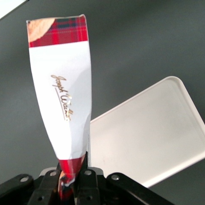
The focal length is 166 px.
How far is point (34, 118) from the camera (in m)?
0.48
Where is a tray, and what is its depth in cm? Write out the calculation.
Position in the image: (148, 136)
Opposite edges: (125, 101), (165, 178)
Span in pixels = √((165 - 125)² + (178 - 101)²) = 87 px
Actual span ≈ 25.2 cm
Depth = focal length · actual span / span in pixels = 166 · 25.2 / 87 = 48.1 cm
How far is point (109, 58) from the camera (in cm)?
45.2
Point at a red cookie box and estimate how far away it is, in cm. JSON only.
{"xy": [62, 102], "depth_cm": 10.0}
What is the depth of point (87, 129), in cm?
10.7
